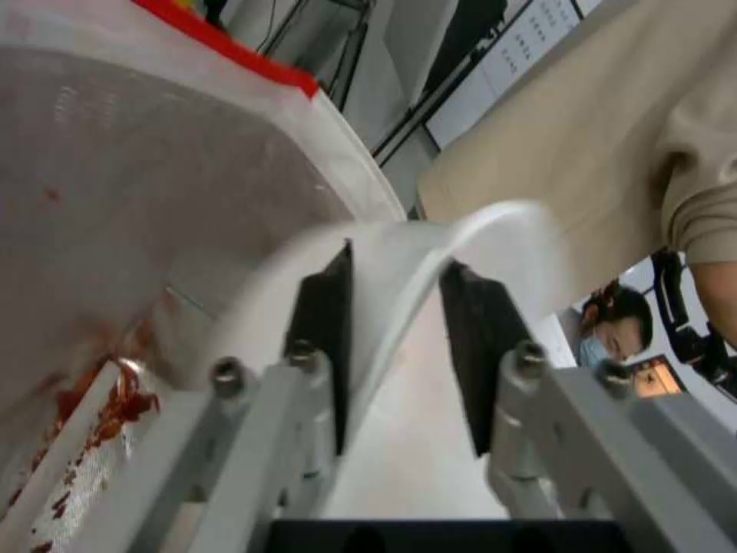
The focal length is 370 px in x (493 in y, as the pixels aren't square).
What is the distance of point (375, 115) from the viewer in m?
2.362

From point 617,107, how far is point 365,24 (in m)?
1.909

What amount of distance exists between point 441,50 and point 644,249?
0.944m

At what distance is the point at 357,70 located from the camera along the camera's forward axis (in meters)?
2.313

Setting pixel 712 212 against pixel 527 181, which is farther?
pixel 527 181

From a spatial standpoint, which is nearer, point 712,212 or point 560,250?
point 712,212

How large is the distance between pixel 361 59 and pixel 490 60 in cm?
76.6

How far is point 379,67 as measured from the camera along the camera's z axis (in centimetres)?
227.3

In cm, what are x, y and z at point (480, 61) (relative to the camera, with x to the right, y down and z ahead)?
(59.6, -87.0, 201.6)

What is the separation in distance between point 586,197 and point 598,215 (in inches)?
1.13

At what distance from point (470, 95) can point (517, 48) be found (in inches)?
11.15

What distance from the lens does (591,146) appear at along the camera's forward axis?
576mm

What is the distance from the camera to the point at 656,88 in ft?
1.830

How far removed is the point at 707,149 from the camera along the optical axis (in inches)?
18.74

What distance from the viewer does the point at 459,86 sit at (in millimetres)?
2075

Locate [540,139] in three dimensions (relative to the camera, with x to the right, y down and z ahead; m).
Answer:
(0.278, -0.167, 0.608)

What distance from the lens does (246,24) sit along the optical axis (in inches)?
55.67

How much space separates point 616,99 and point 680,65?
0.287 feet

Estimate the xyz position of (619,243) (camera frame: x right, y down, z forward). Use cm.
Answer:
(40.1, -3.9, 59.6)

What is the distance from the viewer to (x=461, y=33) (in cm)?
132.6
